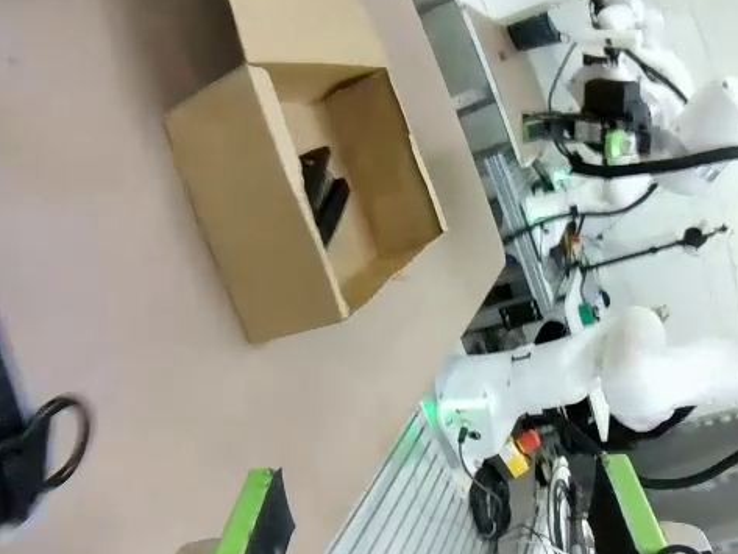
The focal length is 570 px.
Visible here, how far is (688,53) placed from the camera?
8.771 feet

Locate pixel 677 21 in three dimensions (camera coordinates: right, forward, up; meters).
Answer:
(1.715, 2.627, 1.468)

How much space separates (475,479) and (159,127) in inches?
33.55

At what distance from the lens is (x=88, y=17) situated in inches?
13.15

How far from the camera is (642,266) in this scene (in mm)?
3283

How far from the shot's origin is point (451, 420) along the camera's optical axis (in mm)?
919

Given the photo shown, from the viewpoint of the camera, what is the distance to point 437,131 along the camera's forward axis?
868mm

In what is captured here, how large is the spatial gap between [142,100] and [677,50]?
126.78 inches

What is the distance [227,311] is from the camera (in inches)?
15.62

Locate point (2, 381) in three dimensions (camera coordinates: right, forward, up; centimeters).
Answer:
(-13.0, 16.8, -3.5)

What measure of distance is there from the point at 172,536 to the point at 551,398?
698mm

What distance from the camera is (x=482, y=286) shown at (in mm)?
874

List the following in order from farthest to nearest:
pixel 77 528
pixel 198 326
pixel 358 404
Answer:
pixel 358 404 → pixel 198 326 → pixel 77 528

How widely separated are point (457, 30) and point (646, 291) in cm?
199.1

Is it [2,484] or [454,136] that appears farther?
[454,136]

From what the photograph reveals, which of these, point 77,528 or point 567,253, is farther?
point 567,253

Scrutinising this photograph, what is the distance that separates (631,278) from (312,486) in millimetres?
3394

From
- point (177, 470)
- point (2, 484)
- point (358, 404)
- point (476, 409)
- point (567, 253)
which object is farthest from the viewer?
point (567, 253)

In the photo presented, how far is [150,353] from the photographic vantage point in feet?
1.083

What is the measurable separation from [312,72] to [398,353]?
30.2cm

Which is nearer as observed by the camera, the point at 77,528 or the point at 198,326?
the point at 77,528

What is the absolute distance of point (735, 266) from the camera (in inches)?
117.95

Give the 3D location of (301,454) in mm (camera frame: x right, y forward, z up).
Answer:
(-54, 426, -139)
